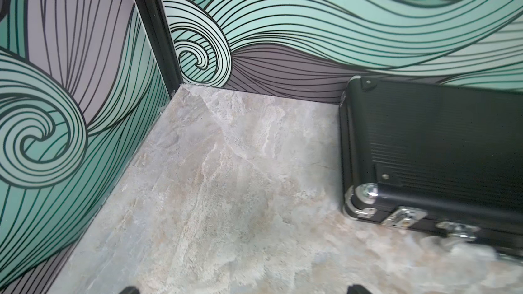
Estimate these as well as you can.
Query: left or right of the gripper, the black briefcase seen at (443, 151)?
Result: right
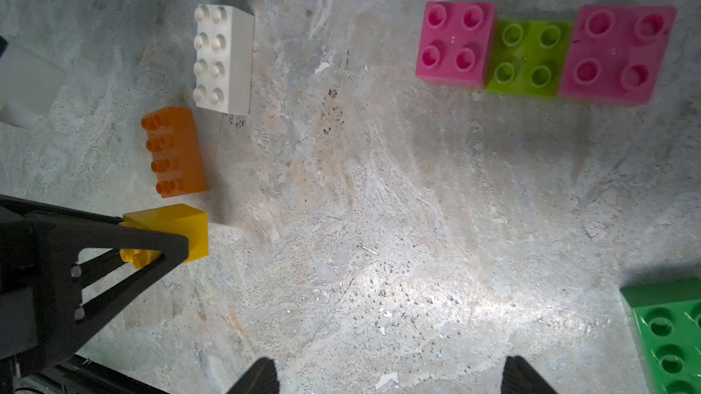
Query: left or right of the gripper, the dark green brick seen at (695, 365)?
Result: right
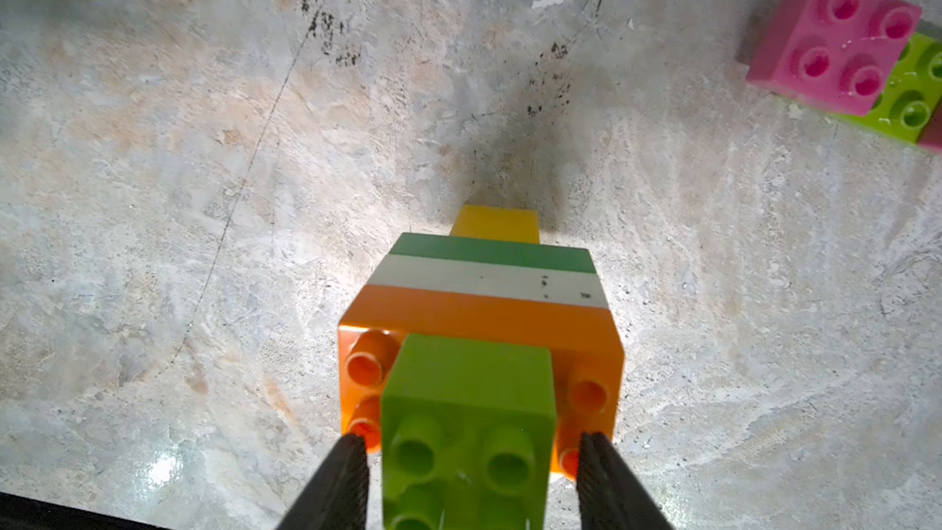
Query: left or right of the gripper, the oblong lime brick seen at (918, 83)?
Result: right
